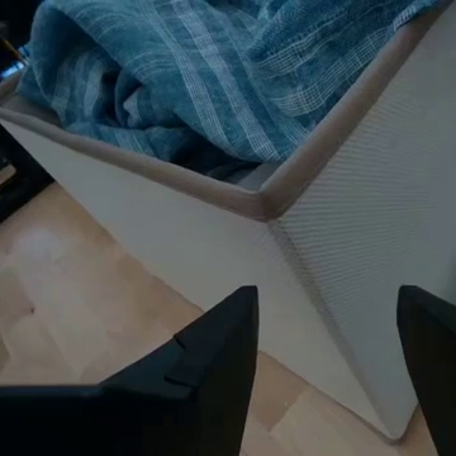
1. Figure out the distance from the fingertips to the box seen at (386, 241). Give it in millimeters. Roughly is fine. Spell it out.
Forty-nine millimetres
